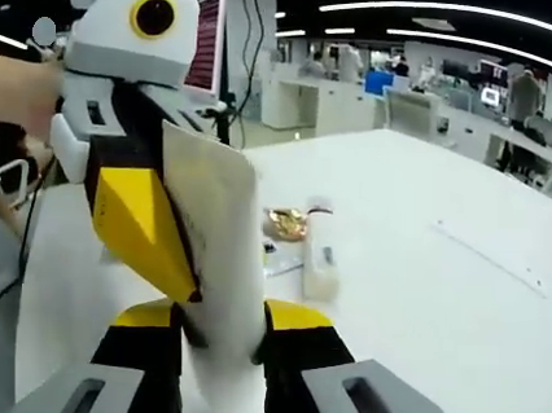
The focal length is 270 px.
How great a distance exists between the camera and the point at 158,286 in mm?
77

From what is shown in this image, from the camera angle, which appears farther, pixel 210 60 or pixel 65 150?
pixel 210 60

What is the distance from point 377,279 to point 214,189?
0.29 meters

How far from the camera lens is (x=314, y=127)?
3.98 meters

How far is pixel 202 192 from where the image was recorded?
2.94 inches

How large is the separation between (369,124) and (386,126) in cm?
49.4

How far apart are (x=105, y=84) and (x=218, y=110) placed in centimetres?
41.3

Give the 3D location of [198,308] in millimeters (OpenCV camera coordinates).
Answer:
(-24, 34, 83)

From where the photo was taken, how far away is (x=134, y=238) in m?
0.07

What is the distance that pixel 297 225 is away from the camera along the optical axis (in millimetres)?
389

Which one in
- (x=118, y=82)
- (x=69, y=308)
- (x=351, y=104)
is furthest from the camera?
(x=351, y=104)

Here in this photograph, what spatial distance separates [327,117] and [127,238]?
306.7 cm

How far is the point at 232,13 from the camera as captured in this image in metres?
3.79

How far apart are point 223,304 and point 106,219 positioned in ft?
0.15

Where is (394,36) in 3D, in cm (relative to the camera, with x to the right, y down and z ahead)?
(280.2, -355.3, 479.1)

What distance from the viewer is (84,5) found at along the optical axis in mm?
99

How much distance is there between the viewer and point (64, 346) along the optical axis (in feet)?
0.57

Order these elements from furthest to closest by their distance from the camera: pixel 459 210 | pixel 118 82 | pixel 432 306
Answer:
pixel 459 210 > pixel 432 306 > pixel 118 82

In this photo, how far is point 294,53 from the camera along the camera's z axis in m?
5.03

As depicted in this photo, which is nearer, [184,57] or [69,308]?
[184,57]

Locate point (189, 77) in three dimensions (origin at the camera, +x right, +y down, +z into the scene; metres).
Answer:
(-0.206, -0.322, 0.602)

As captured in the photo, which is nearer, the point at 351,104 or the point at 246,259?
the point at 246,259

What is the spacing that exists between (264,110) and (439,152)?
3393 millimetres
